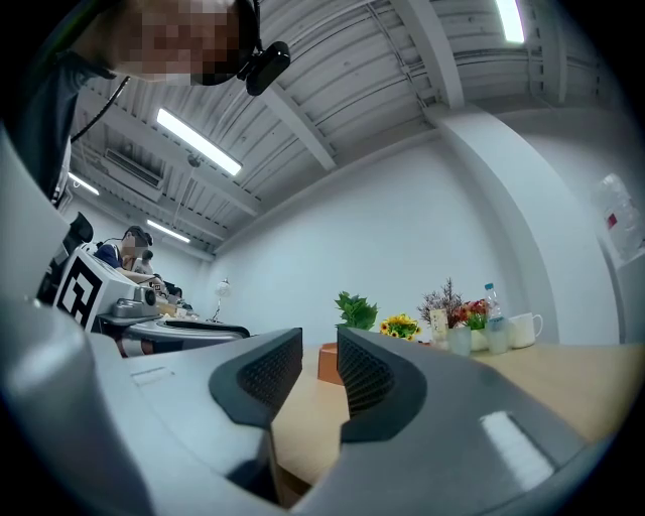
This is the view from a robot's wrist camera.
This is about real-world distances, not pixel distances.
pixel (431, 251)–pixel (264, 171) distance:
9 ft
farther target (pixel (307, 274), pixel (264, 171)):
Pixel (264, 171)
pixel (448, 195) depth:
3 ft
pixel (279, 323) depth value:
6 ft
